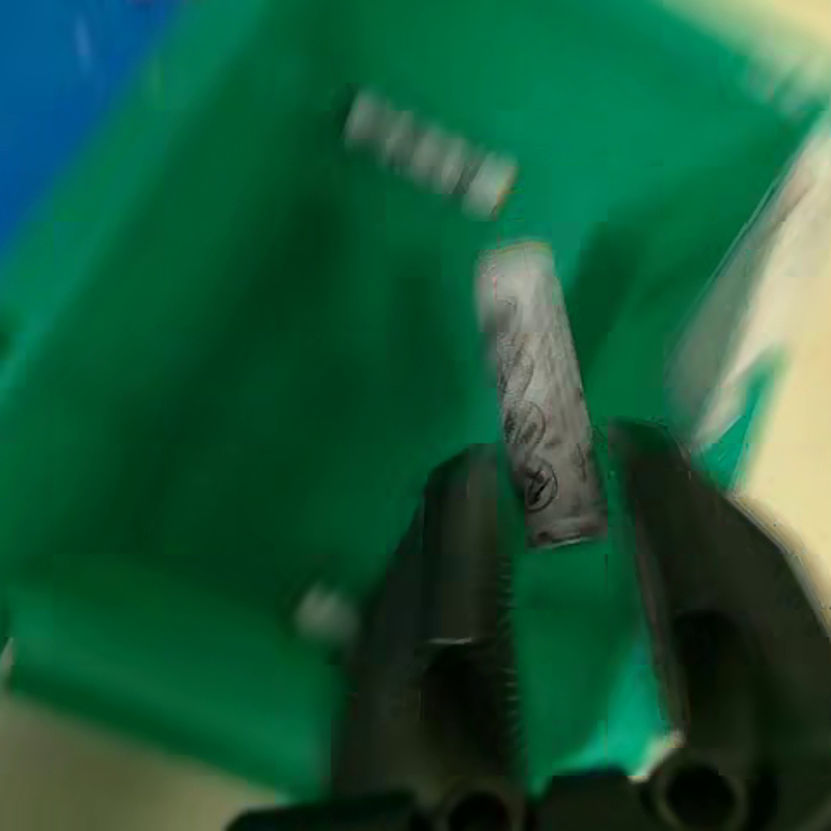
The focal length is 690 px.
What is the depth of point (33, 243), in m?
0.097
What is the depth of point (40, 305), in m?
0.096
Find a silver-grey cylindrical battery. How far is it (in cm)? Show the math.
Location: (521, 310)
Endpoints: (500, 402), (581, 385)
Apparent size = √((581 − 500)² + (402 − 385)²) = 83 px
Physical size ≈ 1.4 cm
Distance = focal length × physical size / apparent size = 690 × 1.4 / 83 = 11.6 cm
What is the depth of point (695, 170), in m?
0.162
